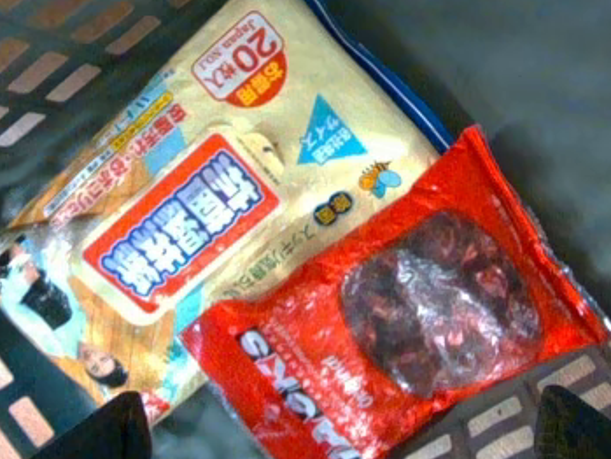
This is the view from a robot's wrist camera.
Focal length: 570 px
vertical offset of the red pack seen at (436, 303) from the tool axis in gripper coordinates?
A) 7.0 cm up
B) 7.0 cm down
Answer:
B) 7.0 cm down
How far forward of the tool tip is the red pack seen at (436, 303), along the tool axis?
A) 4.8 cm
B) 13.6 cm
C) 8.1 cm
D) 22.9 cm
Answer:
B) 13.6 cm
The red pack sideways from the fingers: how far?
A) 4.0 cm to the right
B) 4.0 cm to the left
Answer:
A) 4.0 cm to the right
